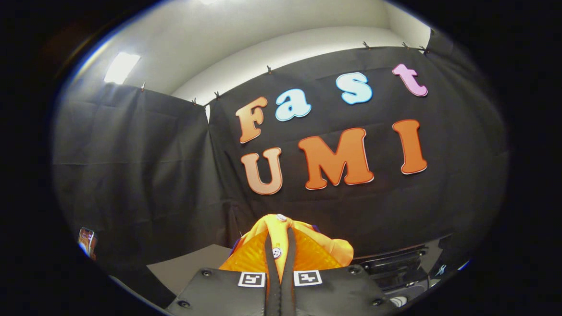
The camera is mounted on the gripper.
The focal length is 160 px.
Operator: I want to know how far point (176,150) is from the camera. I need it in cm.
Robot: About 101.5 centimetres from the camera.
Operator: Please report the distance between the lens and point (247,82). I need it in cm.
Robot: Around 127.7 centimetres.
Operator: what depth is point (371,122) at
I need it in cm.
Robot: Maybe 72.0 centimetres.
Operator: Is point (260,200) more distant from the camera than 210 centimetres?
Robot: no
